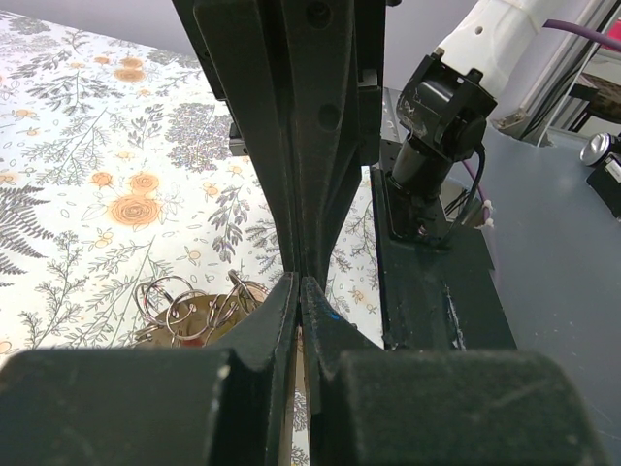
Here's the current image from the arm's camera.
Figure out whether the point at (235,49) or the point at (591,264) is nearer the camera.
The point at (235,49).
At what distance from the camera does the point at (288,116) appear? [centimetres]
Approx. 13.9 centimetres.
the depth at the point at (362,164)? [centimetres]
Approx. 19.5 centimetres.
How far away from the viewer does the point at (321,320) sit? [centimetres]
Approx. 9.6 centimetres.
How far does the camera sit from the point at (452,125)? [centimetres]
Approx. 36.4 centimetres.
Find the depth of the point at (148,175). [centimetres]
Approx. 39.0 centimetres.
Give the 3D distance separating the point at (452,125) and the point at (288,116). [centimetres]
Approx. 27.8 centimetres.
